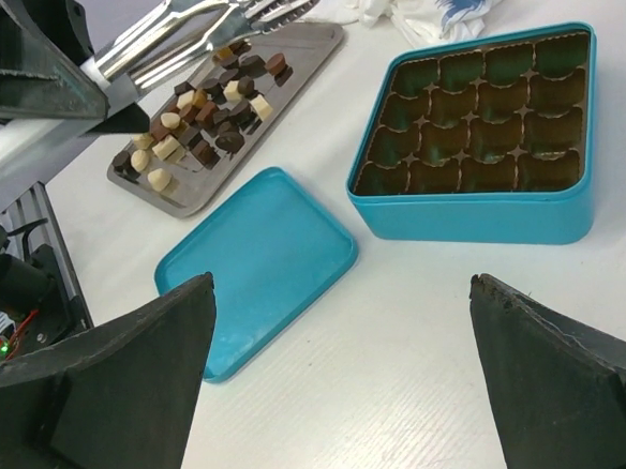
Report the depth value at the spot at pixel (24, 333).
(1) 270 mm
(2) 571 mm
(2) 571 mm
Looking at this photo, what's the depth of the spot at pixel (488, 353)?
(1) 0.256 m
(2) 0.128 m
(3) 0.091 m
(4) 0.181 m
(2) 0.128 m
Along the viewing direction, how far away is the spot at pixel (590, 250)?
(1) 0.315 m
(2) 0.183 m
(1) 0.315 m
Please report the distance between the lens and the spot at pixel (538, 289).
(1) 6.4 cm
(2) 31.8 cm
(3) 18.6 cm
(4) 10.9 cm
(2) 31.8 cm
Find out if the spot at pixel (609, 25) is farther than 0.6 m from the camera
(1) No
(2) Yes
(1) No
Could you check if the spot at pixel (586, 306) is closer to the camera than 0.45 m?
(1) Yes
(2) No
(1) Yes
